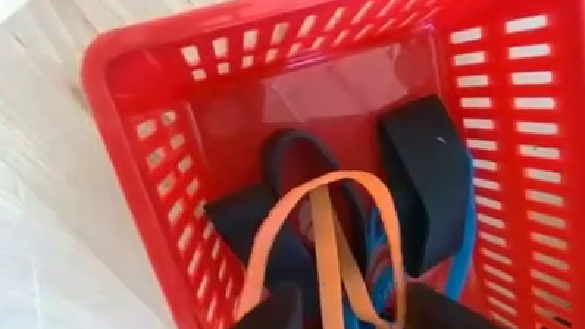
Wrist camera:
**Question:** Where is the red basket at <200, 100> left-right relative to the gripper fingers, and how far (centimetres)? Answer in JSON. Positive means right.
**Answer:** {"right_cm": -4.6}

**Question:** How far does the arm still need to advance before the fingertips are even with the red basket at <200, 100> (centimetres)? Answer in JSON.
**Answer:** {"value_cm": 5.6}

